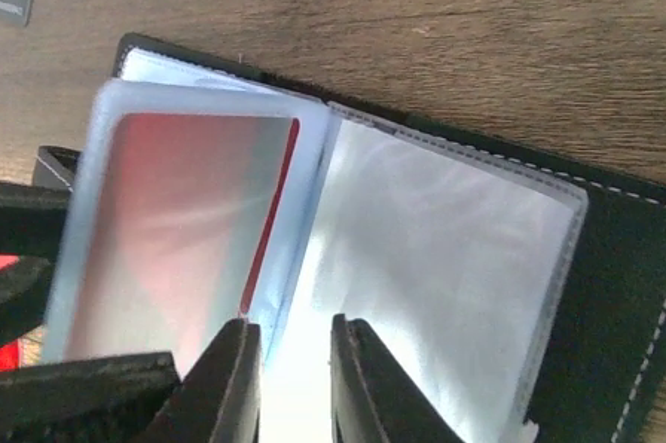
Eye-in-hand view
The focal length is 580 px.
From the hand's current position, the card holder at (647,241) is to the right.
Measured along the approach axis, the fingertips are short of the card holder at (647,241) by 1.4 cm.
